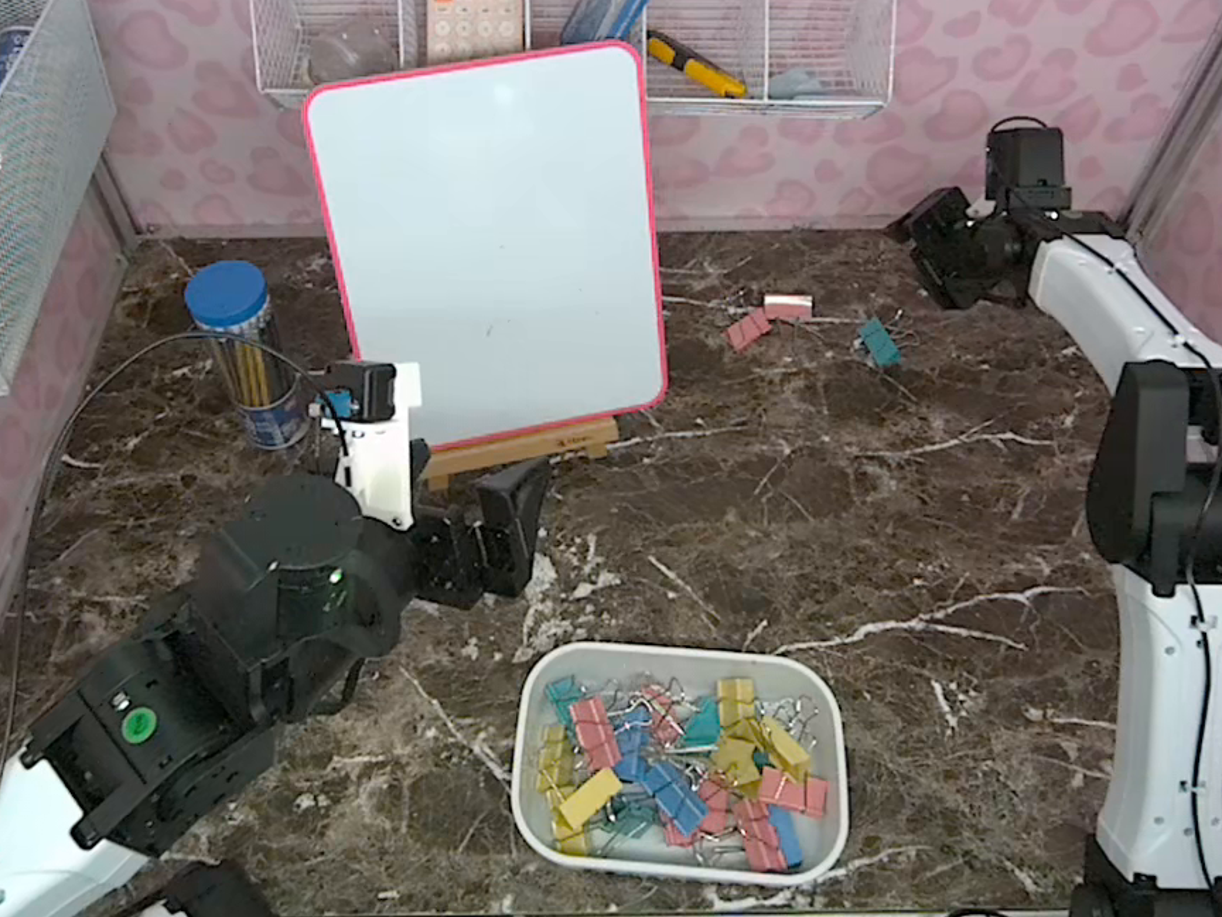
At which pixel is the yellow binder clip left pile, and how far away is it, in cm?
(574, 797), 77.9 cm
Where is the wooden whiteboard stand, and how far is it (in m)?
(587, 436), 0.990 m
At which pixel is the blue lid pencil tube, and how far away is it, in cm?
(229, 303), 90.5 cm
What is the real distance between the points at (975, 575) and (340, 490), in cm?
67.2
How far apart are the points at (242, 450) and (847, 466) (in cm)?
59.5
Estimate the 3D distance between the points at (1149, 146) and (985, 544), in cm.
53.8
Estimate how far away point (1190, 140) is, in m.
1.14
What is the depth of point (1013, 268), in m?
0.83
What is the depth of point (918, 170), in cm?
122.1
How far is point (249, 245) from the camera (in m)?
1.24
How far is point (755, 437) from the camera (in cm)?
104.8
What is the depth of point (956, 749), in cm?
85.8
